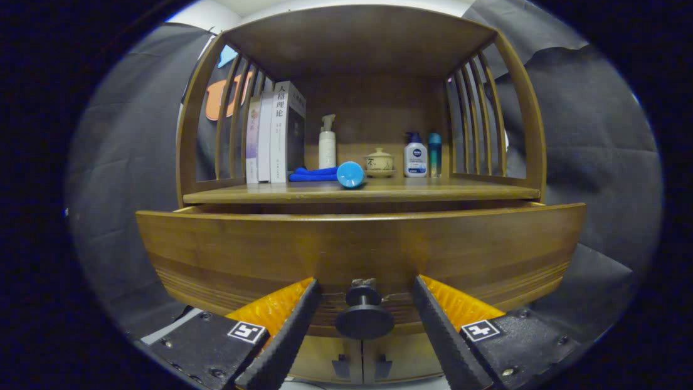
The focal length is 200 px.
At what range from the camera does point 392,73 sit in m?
0.504

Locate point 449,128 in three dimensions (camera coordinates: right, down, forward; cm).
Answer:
(30.1, -23.2, 51.7)

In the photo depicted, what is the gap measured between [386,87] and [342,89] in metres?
0.132

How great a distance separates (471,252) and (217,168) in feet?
1.353

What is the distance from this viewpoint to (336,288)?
139 mm

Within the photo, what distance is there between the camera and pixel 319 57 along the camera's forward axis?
0.413 m

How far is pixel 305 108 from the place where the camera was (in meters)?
0.546

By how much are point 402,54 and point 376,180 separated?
395 mm

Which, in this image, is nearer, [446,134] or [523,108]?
[523,108]

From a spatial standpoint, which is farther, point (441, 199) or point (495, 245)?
point (441, 199)

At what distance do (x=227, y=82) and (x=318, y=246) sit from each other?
42.7cm

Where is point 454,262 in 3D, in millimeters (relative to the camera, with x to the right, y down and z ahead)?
(82, 60, 131)

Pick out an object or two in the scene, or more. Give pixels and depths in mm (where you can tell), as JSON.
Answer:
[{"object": "lotion bottle", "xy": [416, 155], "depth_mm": 508}, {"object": "wooden cabinet drawer", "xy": [362, 247]}, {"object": "blue cloth", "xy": [315, 177], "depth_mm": 418}, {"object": "small lidded pot", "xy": [379, 162], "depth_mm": 477}, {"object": "countertop", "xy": [362, 194], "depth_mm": 209}, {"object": "white pump bottle", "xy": [328, 143], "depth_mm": 519}]

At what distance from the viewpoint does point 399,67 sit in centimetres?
45.7

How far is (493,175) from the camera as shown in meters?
0.328

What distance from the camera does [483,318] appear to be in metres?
0.064

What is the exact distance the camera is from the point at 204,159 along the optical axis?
0.862 metres

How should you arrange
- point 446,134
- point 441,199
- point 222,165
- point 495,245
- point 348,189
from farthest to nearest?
point 446,134, point 222,165, point 348,189, point 441,199, point 495,245
